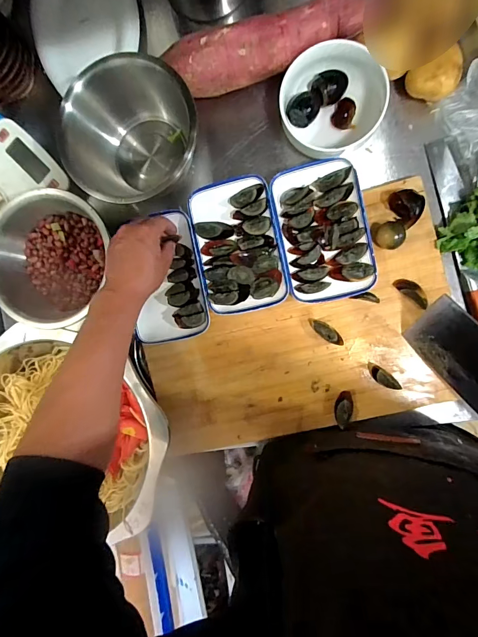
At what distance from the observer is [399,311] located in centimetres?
51.2

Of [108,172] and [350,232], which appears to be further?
[108,172]

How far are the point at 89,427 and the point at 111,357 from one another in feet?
0.25

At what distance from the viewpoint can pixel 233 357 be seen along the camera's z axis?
1.822ft

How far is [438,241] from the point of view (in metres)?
0.51

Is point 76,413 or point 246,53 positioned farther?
point 246,53

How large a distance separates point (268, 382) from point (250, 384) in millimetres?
27

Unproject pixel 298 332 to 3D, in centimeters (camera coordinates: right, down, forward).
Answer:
(8.8, 2.0, 53.7)

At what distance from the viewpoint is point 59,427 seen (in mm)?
352

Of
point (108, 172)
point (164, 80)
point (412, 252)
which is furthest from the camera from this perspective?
point (108, 172)

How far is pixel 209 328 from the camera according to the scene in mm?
549

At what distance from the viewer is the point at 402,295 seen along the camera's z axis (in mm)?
509

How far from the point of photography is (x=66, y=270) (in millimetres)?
580

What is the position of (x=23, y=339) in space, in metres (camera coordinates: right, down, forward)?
(-0.314, 0.030, 0.528)

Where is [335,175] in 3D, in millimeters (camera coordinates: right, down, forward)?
(134, -198, 501)

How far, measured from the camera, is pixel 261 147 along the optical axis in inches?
21.80

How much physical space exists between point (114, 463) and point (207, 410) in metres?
0.17

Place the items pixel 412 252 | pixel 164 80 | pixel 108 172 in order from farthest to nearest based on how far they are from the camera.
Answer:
pixel 108 172, pixel 412 252, pixel 164 80

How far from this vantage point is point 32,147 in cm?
55.4

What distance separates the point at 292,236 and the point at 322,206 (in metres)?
0.06

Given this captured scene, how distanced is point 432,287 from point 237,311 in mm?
279

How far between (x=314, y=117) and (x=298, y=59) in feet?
0.24

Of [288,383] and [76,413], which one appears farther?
[288,383]
